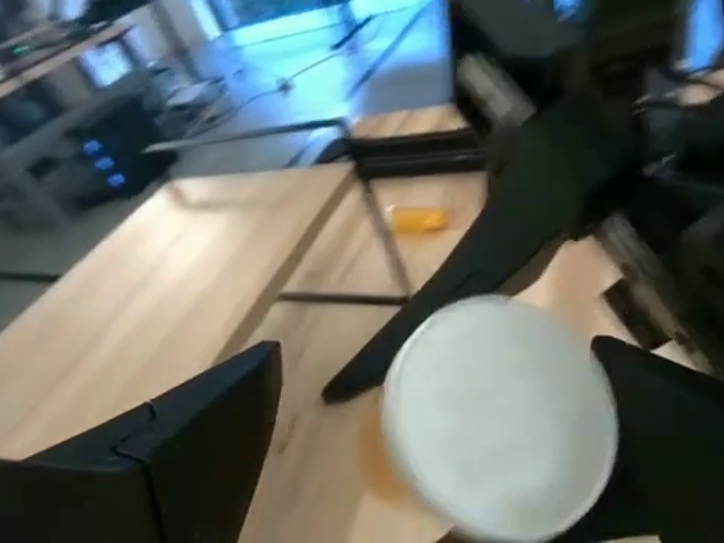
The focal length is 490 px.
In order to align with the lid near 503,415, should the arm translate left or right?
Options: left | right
right

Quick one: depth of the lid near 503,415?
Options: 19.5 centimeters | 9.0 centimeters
9.0 centimeters

